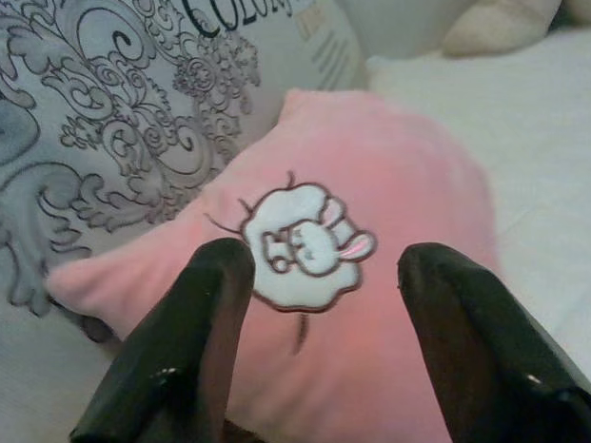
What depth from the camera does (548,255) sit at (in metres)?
0.379

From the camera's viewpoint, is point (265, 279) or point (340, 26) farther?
point (340, 26)

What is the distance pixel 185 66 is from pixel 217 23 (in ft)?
0.337

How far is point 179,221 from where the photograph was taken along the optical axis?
21.7 cm

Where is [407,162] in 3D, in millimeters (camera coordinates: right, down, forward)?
(83, -43, 285)

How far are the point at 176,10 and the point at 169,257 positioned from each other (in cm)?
25.3

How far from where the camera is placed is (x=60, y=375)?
0.568 feet

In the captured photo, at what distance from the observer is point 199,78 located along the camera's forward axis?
1.084ft

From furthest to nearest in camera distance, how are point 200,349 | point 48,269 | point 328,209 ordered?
point 328,209 → point 48,269 → point 200,349

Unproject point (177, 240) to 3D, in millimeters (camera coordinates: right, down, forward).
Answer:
(-62, 10, 206)

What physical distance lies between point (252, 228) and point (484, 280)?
0.507ft

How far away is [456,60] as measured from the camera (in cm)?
99.0

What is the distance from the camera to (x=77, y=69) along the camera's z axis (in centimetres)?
23.2

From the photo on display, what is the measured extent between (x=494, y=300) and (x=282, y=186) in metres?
0.180

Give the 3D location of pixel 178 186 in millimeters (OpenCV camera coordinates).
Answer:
(-79, -23, 264)

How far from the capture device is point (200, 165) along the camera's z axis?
0.952 feet

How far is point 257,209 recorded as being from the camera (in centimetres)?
22.5

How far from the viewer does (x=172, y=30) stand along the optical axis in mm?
325

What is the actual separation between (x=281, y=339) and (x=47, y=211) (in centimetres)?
13.0

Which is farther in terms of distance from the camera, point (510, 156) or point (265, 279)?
point (510, 156)

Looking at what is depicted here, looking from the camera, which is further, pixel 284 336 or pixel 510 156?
pixel 510 156

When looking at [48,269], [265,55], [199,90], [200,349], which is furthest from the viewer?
[265,55]

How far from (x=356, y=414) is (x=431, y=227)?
0.124 metres
